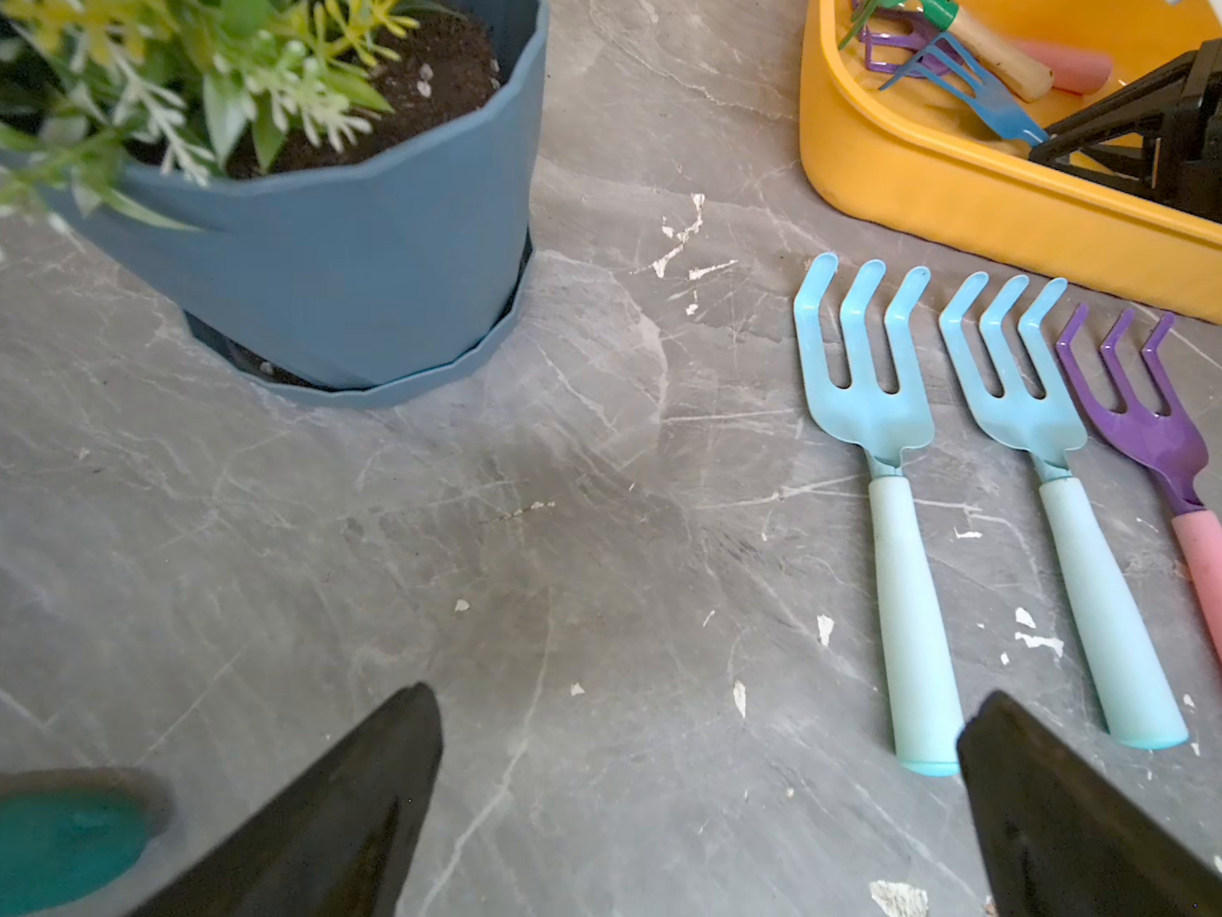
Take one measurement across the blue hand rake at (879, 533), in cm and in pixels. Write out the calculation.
True size ≈ 19.9 cm
Edge pixels: (860, 269), (896, 754)
Apparent size = √((896 - 860)² + (754 - 269)²) = 486 px
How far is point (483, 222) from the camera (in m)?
0.160
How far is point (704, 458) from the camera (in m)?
0.241
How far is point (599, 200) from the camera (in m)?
0.288
